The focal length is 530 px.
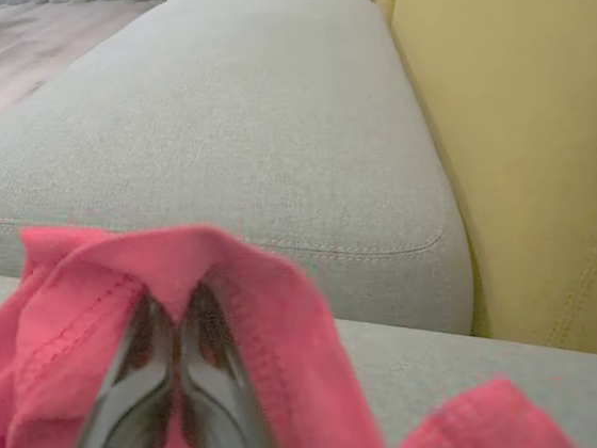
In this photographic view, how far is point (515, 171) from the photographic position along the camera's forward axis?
1.550ft

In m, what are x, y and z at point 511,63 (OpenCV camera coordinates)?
(0.176, -0.136, 0.509)

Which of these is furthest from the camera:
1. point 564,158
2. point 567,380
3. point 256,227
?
point 256,227

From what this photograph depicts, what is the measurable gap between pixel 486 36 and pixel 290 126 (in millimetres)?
210

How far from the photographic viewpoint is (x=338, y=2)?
3.961 ft

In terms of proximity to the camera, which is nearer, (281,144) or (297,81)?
(281,144)

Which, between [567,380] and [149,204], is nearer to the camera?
[567,380]

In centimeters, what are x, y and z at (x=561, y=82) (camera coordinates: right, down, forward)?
(17.6, -9.6, 41.6)

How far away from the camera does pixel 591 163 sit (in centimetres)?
38.3

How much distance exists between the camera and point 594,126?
0.378 meters

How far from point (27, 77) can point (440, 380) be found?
212.4cm

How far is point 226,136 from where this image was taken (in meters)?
0.534

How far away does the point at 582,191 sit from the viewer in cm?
39.1

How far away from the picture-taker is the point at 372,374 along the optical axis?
0.266 meters

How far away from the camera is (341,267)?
17.24 inches

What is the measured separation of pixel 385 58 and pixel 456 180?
347 mm

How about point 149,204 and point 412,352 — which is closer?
point 412,352

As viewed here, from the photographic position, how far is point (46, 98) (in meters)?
0.631

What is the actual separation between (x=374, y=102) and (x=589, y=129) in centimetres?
31.5

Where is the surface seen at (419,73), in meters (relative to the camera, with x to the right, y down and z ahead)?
(0.177, -0.229, 0.883)

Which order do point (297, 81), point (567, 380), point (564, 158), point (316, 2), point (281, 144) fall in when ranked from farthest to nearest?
1. point (316, 2)
2. point (297, 81)
3. point (281, 144)
4. point (564, 158)
5. point (567, 380)

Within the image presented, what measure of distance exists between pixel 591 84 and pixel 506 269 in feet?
0.504

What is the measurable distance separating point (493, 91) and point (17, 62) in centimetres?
218.8
